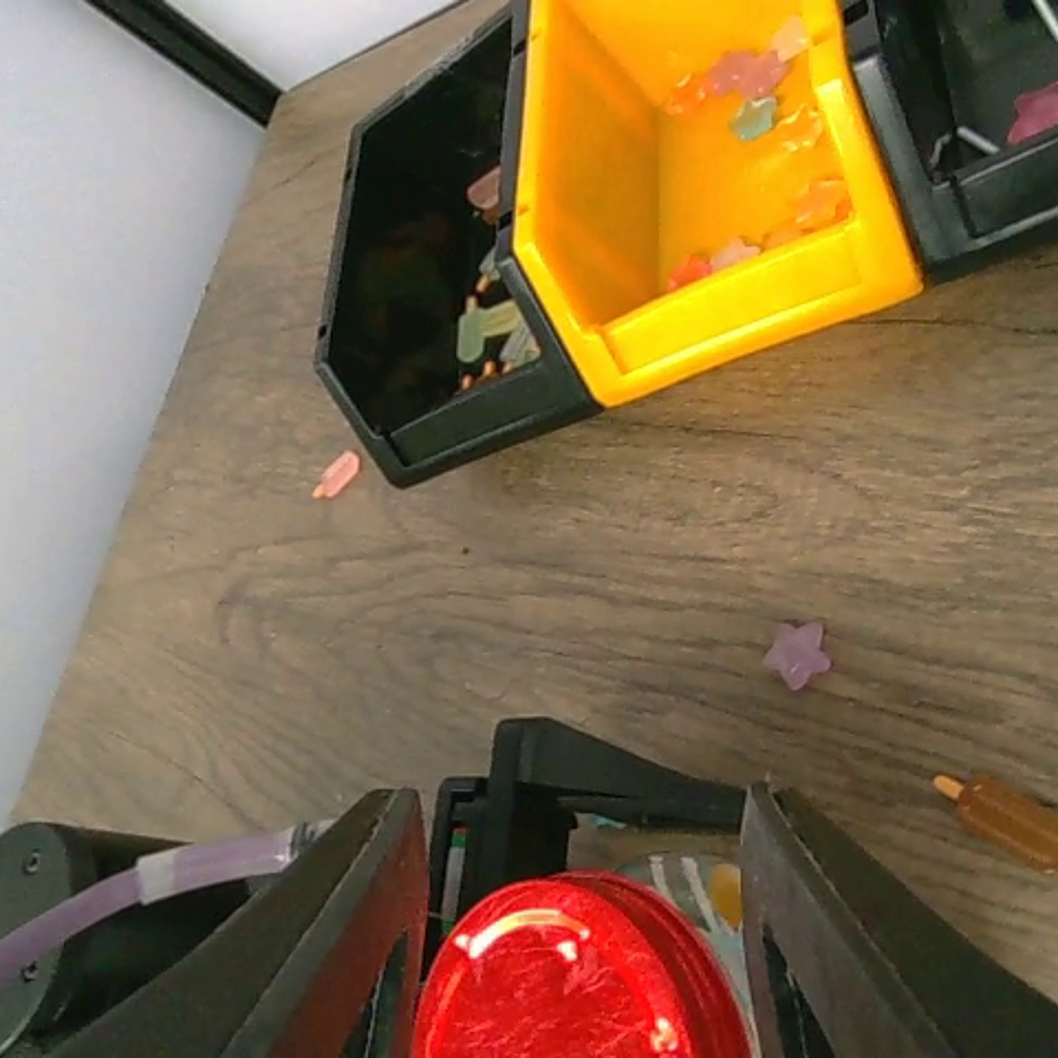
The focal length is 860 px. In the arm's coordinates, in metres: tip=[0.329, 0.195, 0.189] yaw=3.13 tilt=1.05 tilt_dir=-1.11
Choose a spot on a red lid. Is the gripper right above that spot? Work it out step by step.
Red lid: pixel (578, 964)
Where the gripper would land: (1009, 898)
Offset right in the image ≈ -0.035 m
Offset up in the image ≈ -0.013 m
Image right, in the arm's axes = (cos(yaw), sin(yaw)) = (cos(3.13), sin(3.13)) = (-1.000, 0.012)
Image up, in the arm's axes = (-sin(yaw), cos(yaw)) = (-0.012, -1.000)
Move = offset right × image right + offset up × image up = -0.035 × (-1.000, 0.012) + (-0.013) × (-0.012, -1.000) = (0.035, 0.013) m
Goal = tip + move = (0.329, 0.195) + (0.035, 0.013) = (0.364, 0.208) m
Distance to move = √(0.035² + 0.013²) = 0.037 m
Lined up (within 0.02 m)? 0.037 ≥ 0.02, so no
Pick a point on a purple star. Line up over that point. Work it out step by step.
Purple star: pixel (799, 655)
Where the gripper would land: (1009, 898)
Offset right in the image ≈ -0.047 m
Offset up in the image ≈ 0.072 m
Image right, in the arm's axes = (cos(yaw), sin(yaw)) = (cos(3.13), sin(3.13)) = (-1.000, 0.012)
Image up, in the arm's axes = (-sin(yaw), cos(yaw)) = (-0.012, -1.000)
Move = offset right × image right + offset up × image up = -0.047 × (-1.000, 0.012) + 0.072 × (-0.012, -1.000) = (0.046, -0.073) m
Goal = tip + move = (0.329, 0.195) + (0.046, -0.073) = (0.375, 0.122) m
Distance to move = √(0.046² + (-0.073)²) = 0.086 m
Lined up to begin with (within 0.02 m)? 0.086 ≥ 0.02, so no
